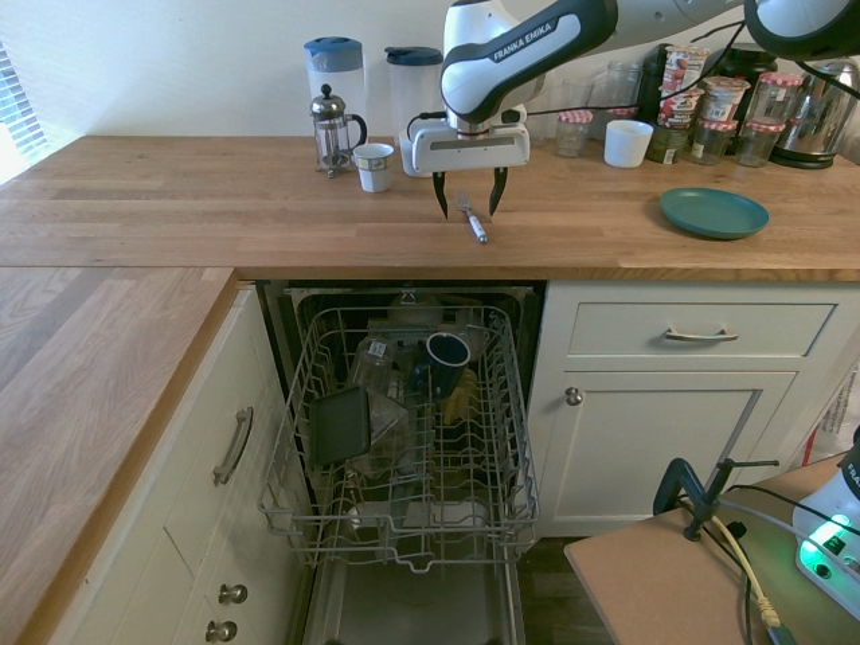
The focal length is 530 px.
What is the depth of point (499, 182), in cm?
94.3
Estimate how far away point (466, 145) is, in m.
0.890
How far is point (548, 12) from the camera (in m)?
0.588
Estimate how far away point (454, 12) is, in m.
0.754
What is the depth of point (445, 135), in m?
0.872
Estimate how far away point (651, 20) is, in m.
0.560
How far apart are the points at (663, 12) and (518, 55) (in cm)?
15.8
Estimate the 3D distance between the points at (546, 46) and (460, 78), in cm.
12.3
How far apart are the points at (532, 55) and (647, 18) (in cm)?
12.5
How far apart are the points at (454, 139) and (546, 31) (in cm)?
29.6
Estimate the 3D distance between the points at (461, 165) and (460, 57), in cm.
24.0
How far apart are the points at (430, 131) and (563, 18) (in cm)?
32.0
